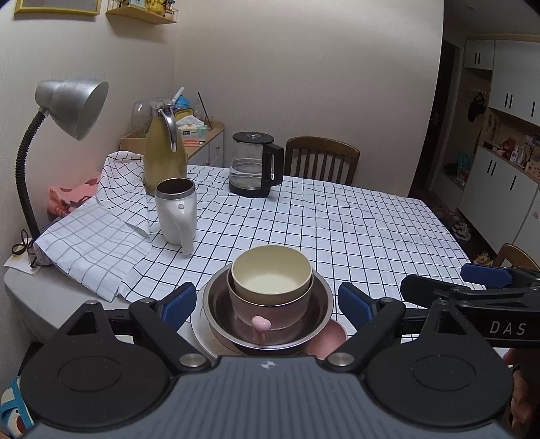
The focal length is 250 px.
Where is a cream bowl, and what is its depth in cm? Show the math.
Location: (269, 275)
Endpoints: (232, 276), (312, 273)
Size in the image = √((312 - 232)² + (276 - 273)²) = 80 px
Real size ≈ 10.9 cm
Distance = focal length × real size / size in the image = 250 × 10.9 / 80 = 34.1 cm
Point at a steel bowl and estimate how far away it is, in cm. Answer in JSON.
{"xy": [321, 299], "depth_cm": 36.5}
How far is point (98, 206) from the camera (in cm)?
58.6
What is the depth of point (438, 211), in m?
2.486
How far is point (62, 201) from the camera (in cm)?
59.2
